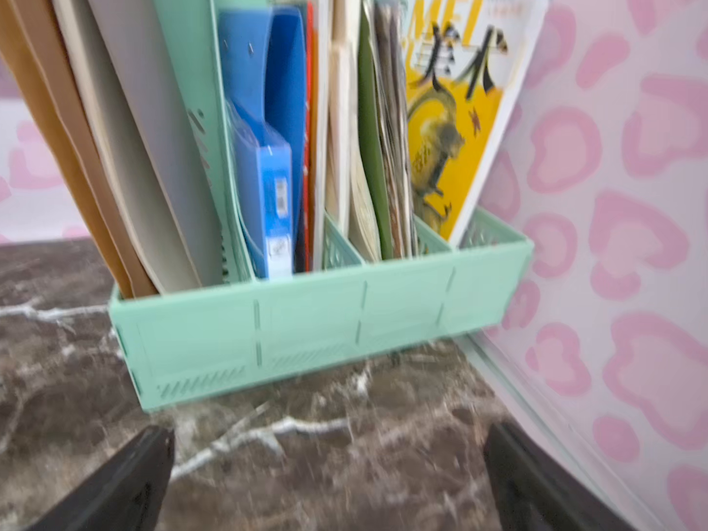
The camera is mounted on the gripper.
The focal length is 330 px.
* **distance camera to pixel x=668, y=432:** 26.9 cm.
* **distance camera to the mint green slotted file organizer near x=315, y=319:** 24.0 cm.
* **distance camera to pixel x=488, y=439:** 10.1 cm.
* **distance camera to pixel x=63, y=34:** 13.3 cm.
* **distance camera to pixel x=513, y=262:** 30.0 cm.
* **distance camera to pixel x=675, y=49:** 24.2 cm.
